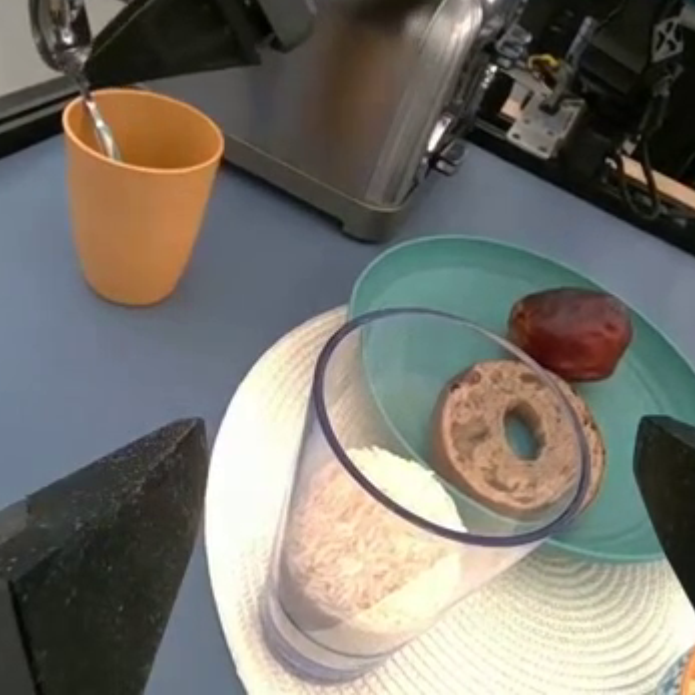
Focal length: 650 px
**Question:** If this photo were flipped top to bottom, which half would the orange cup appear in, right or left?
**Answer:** left

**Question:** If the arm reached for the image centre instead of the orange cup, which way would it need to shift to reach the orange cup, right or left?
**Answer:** left

